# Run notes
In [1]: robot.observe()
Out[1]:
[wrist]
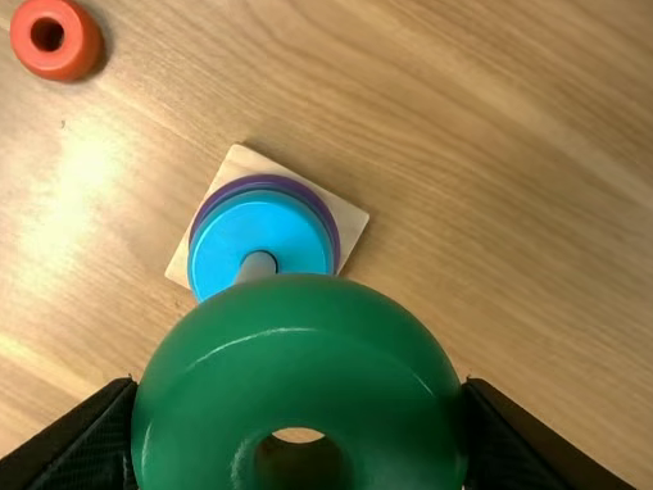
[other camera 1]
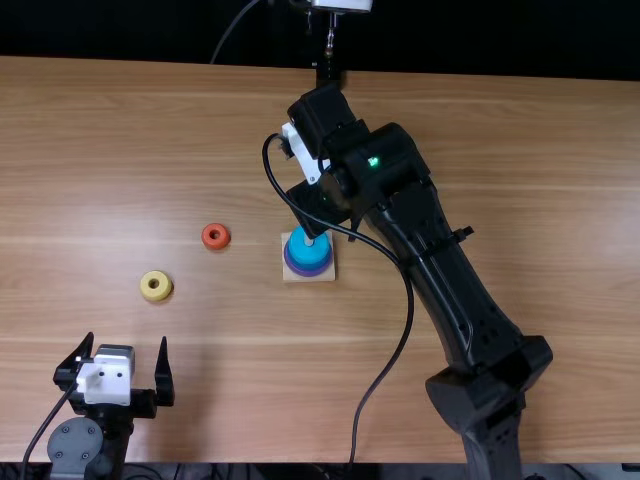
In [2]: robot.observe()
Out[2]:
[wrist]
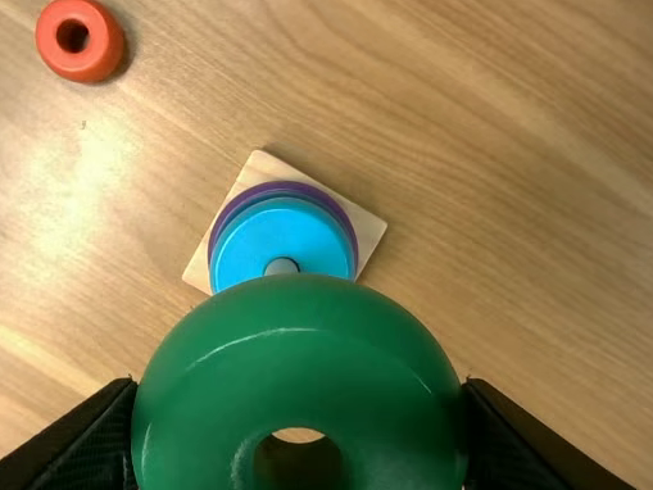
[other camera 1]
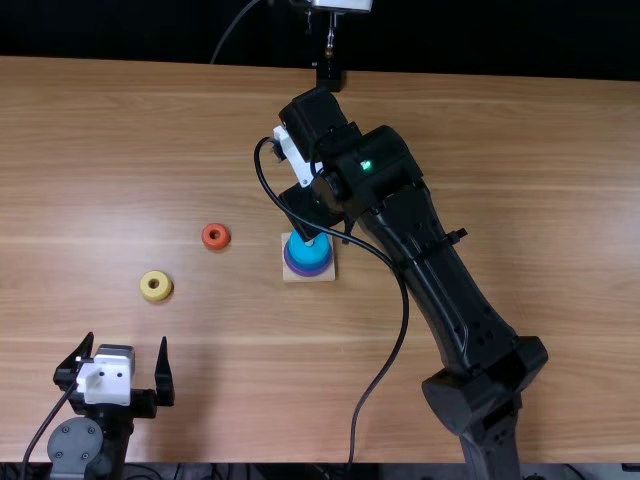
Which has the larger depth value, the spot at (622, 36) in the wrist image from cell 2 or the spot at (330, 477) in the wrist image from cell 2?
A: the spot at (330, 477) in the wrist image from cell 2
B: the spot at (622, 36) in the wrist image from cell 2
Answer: B: the spot at (622, 36) in the wrist image from cell 2
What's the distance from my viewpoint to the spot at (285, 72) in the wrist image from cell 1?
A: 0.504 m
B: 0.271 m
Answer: B: 0.271 m
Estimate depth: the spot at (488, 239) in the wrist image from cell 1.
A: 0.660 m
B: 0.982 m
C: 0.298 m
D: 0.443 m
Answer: C: 0.298 m
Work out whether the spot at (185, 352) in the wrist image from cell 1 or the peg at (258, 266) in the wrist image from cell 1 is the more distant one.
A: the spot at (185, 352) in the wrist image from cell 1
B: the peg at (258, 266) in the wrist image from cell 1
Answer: B: the peg at (258, 266) in the wrist image from cell 1
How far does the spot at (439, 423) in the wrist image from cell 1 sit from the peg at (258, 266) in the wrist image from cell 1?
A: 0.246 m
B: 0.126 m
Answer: B: 0.126 m
